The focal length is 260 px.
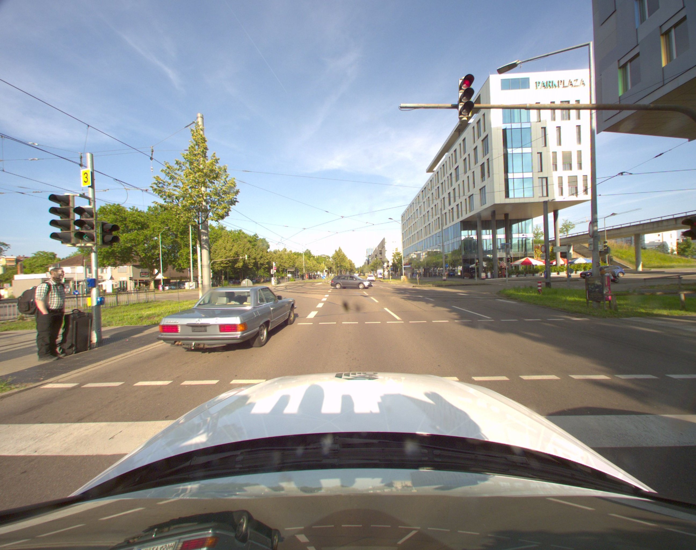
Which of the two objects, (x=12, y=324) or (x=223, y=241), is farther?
(x=223, y=241)

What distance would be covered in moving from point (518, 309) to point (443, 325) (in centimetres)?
455

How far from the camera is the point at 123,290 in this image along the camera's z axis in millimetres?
64631

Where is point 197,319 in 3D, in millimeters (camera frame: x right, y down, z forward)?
(-2692, 794, 4511)

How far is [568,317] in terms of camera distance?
8151mm

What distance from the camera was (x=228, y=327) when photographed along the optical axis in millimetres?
4535

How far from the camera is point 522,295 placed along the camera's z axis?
13780 mm

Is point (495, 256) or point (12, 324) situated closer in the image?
point (12, 324)

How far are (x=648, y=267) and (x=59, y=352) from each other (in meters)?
66.7

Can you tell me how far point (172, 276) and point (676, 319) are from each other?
3555 inches

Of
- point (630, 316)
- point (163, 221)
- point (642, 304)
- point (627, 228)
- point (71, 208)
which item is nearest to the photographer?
point (71, 208)

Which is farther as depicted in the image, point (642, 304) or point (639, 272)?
point (639, 272)

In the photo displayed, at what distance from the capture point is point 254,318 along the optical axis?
17.4 ft

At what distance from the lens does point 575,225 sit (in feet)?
192

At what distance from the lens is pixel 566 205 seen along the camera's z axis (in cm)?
3918

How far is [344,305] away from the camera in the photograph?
12596mm

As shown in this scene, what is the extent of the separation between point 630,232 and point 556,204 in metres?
12.3

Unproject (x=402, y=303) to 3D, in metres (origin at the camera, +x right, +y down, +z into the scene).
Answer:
(2.47, 1.45, 12.89)

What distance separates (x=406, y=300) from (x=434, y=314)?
4508 mm

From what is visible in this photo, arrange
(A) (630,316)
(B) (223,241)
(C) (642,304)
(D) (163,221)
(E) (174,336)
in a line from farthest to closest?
(B) (223,241)
(D) (163,221)
(C) (642,304)
(A) (630,316)
(E) (174,336)

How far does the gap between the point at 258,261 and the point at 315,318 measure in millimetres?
72650

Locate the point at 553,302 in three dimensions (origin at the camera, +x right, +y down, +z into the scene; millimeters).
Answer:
(8623, 1218, 11186)

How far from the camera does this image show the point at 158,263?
49236 mm
